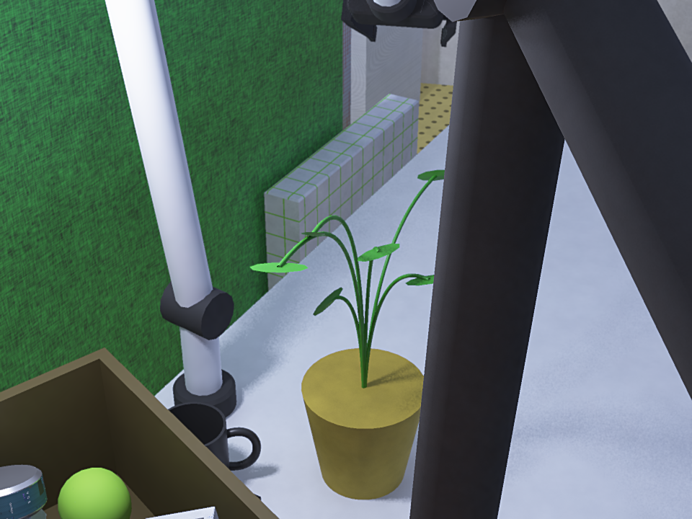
What's the distance to the surface at 1,415 from the camera position (centimeters)? Just the number.
110.0
What's the range from the camera to the surface at 684,424 (centimeters)? Just the number.
132.2
Which lies at the greater depth: the surface at 218,447 or the surface at 44,217?
surface at 44,217
depth of the surface at 378,452
Answer in centimeters. Just the number.
115.9
